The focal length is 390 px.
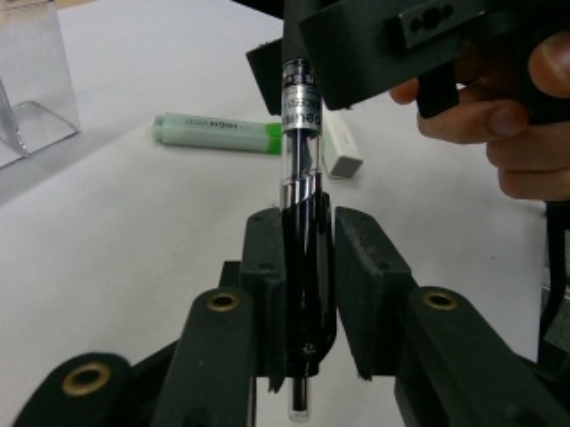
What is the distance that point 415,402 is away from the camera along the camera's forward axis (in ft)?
0.22

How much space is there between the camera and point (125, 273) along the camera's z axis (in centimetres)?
19.4

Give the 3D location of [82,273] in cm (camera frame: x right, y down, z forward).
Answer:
(-10.1, 3.0, 19.0)

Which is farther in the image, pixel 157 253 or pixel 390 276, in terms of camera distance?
pixel 157 253

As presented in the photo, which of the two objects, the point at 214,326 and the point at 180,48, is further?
the point at 180,48

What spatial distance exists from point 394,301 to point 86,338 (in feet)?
0.49

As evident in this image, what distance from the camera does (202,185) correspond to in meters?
0.25

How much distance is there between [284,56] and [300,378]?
79 mm

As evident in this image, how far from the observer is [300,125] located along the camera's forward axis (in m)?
0.09

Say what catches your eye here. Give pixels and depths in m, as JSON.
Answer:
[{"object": "black pen", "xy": [307, 267], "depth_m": 0.089}, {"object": "green highlighter", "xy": [216, 134], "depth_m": 0.272}, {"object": "white eraser", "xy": [341, 148], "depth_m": 0.268}]

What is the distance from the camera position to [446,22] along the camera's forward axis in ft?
0.32

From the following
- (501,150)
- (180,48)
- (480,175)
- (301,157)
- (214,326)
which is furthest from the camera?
(180,48)

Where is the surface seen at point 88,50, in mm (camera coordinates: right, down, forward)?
(-183, -151, 352)

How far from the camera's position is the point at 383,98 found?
0.38 m

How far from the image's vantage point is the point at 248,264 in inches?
2.89

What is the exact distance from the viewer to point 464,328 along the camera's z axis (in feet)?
0.20

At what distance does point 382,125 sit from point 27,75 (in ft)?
0.87

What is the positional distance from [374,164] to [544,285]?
142 millimetres
